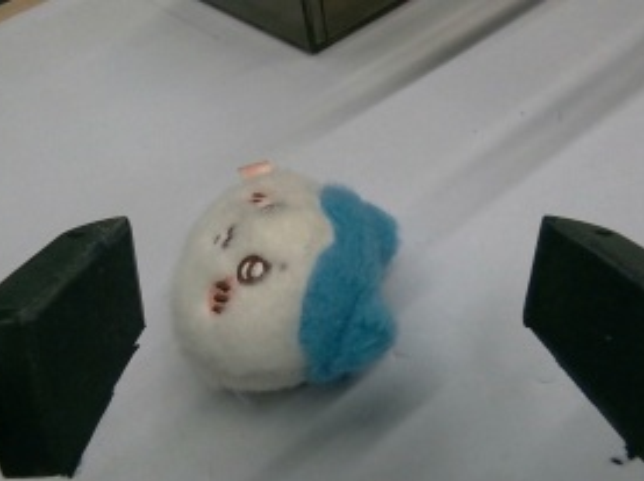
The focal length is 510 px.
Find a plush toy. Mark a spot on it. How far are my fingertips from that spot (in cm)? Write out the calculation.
Where the fingertips would meet: at (331, 257), depth ≈ 10.8 cm
Plush toy: at (282, 284), depth ≈ 11.5 cm
Ahead = object depth - fingertip depth = 11.5 - 10.8 = 0.7 cm
Right of the fingertips ≈ -1.1 cm
Down from the fingertips ≈ 0.6 cm
Straight-line distance = sqrt(ahead^2 + right^2 + down^2) = sqrt(0.7^2 + (-1.1)^2 + 0.6^2) = 1.4 cm
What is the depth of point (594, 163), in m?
0.17
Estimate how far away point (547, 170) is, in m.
0.17
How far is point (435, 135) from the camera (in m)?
0.19
